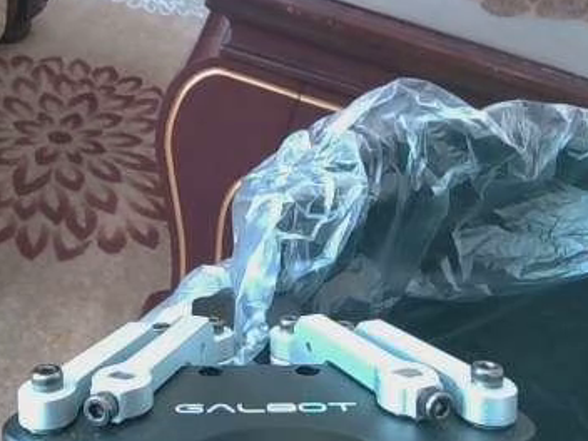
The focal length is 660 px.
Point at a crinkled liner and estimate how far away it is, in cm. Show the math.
Pixel: (420, 194)
Edges: (407, 80), (457, 298)
Size in the image = sqrt((457 - 407)^2 + (298 - 80)^2) = 224 px
True size: about 8.9 cm
Depth = focal length * true size / size in the image = 660 * 8.9 / 224 = 26.2 cm
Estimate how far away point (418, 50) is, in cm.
51.2
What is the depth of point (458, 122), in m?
0.247
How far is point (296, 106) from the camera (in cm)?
59.1
